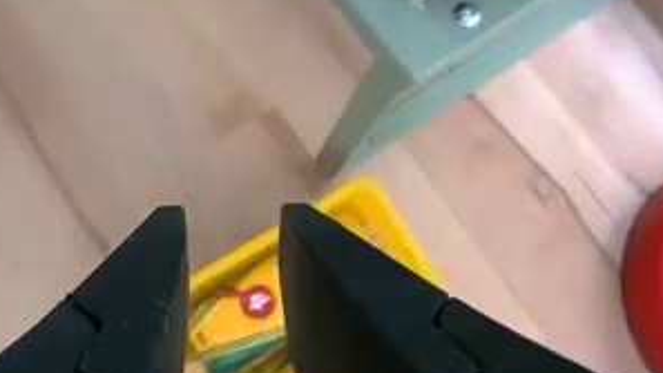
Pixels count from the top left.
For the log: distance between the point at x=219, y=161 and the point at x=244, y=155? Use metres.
0.014 m
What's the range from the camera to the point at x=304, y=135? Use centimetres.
40.1 cm
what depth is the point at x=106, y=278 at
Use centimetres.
7.9 cm
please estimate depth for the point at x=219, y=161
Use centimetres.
38.9 cm
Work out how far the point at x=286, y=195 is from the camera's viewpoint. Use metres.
0.392 m
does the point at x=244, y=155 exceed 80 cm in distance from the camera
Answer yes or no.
no
